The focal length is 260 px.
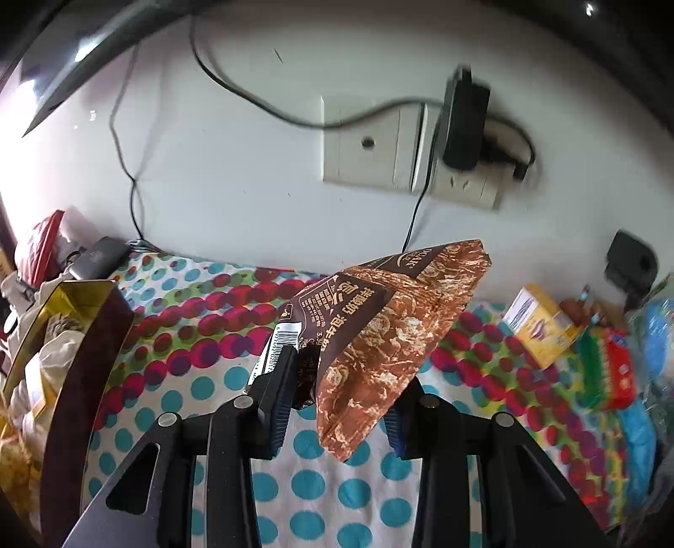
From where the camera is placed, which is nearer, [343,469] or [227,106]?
[343,469]

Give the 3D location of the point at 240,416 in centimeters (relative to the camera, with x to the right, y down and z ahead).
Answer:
(-2.8, 3.9, 6.7)

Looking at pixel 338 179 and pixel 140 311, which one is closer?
pixel 338 179

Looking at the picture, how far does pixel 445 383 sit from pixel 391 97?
0.250 meters

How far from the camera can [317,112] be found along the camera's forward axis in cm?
19.1

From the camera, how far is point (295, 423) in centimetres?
18.3

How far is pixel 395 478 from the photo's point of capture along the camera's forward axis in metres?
0.150

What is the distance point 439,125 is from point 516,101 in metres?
0.083

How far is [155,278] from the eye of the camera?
0.988ft

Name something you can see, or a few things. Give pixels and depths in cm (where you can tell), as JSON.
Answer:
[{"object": "yellow box", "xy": [544, 329], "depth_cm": 20.7}, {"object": "brown snack packet", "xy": [379, 337]}]

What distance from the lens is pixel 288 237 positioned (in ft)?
0.948

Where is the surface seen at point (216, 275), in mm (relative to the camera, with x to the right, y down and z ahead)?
(-153, -14, 308)

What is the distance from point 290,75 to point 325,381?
0.235 metres

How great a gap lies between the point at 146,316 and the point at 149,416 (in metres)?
0.132

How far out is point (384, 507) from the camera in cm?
13.3

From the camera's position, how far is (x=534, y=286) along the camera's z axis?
23.5 centimetres

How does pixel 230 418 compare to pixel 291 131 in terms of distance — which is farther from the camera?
pixel 291 131

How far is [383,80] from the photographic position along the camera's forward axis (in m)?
0.161
